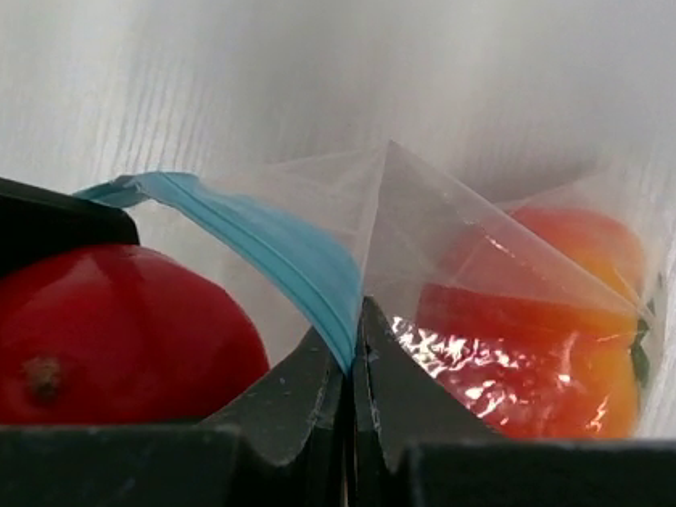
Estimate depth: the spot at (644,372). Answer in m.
0.223 m
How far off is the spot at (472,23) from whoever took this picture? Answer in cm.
22.3 cm
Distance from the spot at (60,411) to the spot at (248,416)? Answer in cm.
4.8 cm
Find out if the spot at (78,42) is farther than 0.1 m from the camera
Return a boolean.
True
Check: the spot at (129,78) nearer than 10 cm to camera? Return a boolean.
False
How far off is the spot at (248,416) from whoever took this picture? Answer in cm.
8.2 cm
